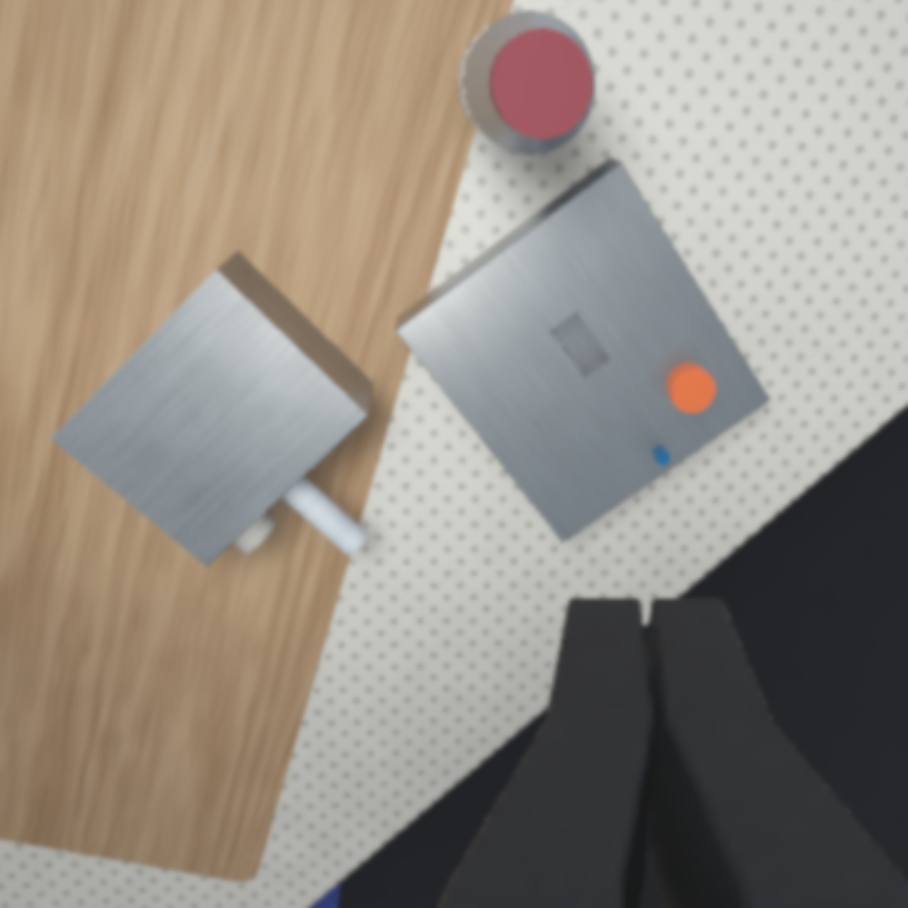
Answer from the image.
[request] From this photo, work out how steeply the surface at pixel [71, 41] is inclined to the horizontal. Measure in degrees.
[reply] 0°
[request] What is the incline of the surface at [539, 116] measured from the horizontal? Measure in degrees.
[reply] 0°
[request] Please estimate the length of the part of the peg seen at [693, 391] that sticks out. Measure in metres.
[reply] 0.01 m
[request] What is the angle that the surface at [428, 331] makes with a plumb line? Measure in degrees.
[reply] 90°
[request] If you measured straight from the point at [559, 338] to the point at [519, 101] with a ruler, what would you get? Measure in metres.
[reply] 0.15 m
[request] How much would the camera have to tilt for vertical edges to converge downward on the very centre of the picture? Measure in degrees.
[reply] 19°
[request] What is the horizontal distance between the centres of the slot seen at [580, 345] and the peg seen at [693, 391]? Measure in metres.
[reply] 0.05 m
